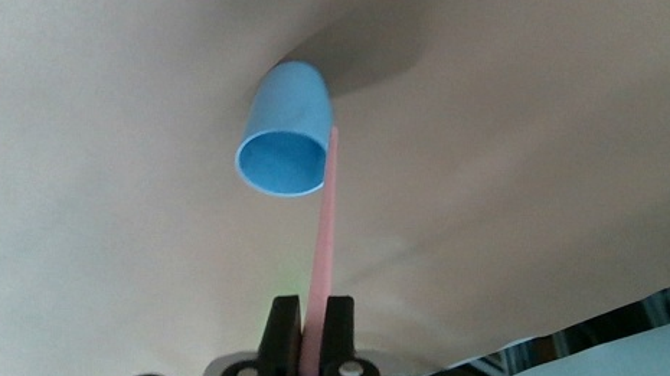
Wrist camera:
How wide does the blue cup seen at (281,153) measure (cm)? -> 6.4 cm
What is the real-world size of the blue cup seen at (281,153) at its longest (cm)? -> 12.2 cm
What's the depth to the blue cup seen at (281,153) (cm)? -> 48.1 cm
